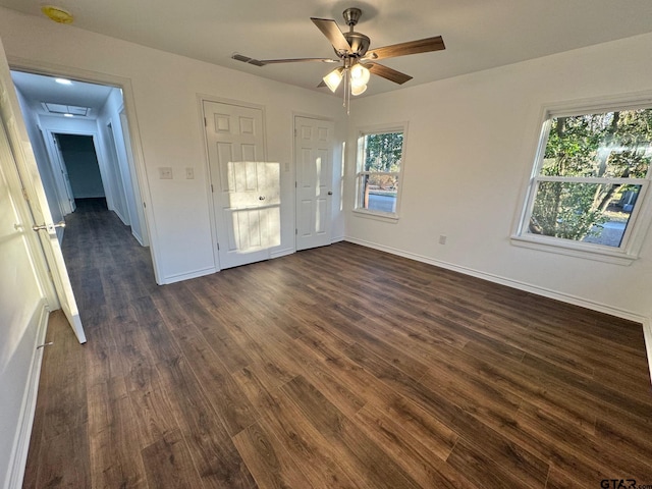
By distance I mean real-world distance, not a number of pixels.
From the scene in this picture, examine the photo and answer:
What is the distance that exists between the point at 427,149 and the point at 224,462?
374 cm

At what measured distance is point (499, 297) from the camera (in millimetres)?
2850

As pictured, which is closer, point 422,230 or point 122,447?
point 122,447

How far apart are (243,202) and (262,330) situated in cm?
188

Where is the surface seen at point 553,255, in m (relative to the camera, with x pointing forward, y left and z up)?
(2.79, -2.40, -0.11)

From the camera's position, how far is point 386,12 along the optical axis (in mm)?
1864

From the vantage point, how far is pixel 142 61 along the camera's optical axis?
8.19 ft

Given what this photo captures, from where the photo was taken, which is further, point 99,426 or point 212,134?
point 212,134

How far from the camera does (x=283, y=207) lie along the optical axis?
3.91 m

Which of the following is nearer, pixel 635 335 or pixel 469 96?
pixel 635 335

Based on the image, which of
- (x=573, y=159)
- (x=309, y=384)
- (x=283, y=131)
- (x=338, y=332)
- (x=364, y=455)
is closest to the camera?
(x=364, y=455)

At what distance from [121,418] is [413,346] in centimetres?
190

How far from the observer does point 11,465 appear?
3.64 feet

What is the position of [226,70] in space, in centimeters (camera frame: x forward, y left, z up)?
(299, 112, 197)

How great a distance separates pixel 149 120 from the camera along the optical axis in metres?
2.62

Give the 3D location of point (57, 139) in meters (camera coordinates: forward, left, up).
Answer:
(8.09, 8.22, 3.23)

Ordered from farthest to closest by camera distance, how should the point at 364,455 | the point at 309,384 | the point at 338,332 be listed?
the point at 338,332
the point at 309,384
the point at 364,455

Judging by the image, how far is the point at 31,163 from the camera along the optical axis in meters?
1.70

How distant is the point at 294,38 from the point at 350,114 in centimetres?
221

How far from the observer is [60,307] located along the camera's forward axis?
2.48 metres

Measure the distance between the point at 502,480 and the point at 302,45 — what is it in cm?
325

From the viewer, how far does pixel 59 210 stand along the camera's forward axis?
5.80 meters

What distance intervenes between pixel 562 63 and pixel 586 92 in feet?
1.12
